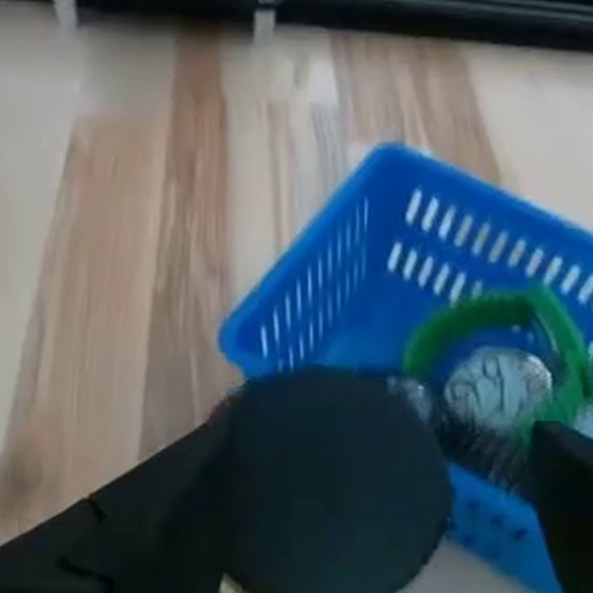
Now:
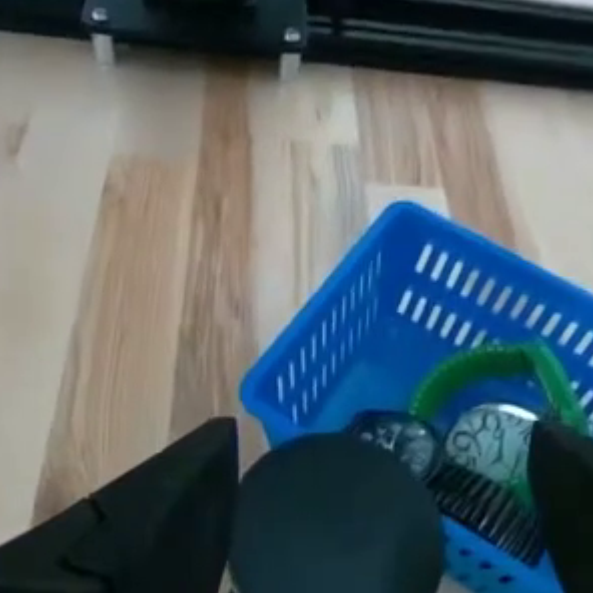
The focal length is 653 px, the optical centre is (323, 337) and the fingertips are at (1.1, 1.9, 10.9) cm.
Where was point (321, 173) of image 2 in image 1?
[300, 134]
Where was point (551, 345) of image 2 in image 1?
[554, 291]
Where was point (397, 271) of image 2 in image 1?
[386, 220]
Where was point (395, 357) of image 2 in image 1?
[387, 311]
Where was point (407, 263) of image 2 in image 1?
[396, 211]
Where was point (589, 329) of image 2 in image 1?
out of view
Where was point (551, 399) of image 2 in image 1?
[556, 347]
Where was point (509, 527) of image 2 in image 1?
[520, 479]
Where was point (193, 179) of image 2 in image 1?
[164, 141]
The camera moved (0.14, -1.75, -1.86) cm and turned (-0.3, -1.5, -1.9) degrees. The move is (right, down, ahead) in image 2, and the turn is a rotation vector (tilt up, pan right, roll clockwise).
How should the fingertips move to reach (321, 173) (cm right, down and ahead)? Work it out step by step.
Same point in image 1: (300, 134)
Lens distortion: small
Corrected for the turn = (300, 134) rotated by (0.3, 1.5, 1.9) degrees = (324, 130)
Shift in y = 130 - 173 = -43 px
Pixels from centre = 130 - 337 = -207 px
Depth = (focal length * move down - pixels from centre * move ahead) / shift = (653 * (-1.75) - (-207) * (-1.86)) / (-43) = (-1142.75 - 385.02) / (-43) = -1527.77 / (-43) = 35.5 cm
Right of the camera = (x - centre x) * depth / focal length = (321 - 323) * 35.5 / 653 = -0.1 cm
Down from the camera = (y - centre y) * depth / focal length = (173 - 337) * 35.5 / 653 = -8.9 cm
From the fingertips = (right, down, depth) - fingertips = (-0.1, -8.9, 35.5) - (1.1, 1.9, 10.9) = (-1.2, -10.8, 24.6) cm
Between the fingers? no
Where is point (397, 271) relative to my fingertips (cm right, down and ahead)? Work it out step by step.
Same point in image 1: (386, 220)
Lens distortion: small
Corrected for the turn = (386, 220) rotated by (0.3, 1.5, 1.9) degrees = (407, 219)
Shift in y = 219 - 271 = -52 px
Pixels from centre = 219 - 337 = -118 px
Depth = (focal length * move down - pixels from centre * move ahead) / shift = (653 * (-1.75) - (-118) * (-1.86)) / (-52) = (-1142.75 - 219.48) / (-52) = -1362.23 / (-52) = 26.2 cm
Right of the camera = (x - centre x) * depth / focal length = (397 - 323) * 26.2 / 653 = 3.0 cm
Down from the camera = (y - centre y) * depth / focal length = (271 - 337) * 26.2 / 653 = -2.6 cm
From the fingertips = (right, down, depth) - fingertips = (3.0, -2.6, 26.2) - (1.1, 1.9, 10.9) = (1.9, -4.5, 15.3) cm
Between the fingers? no
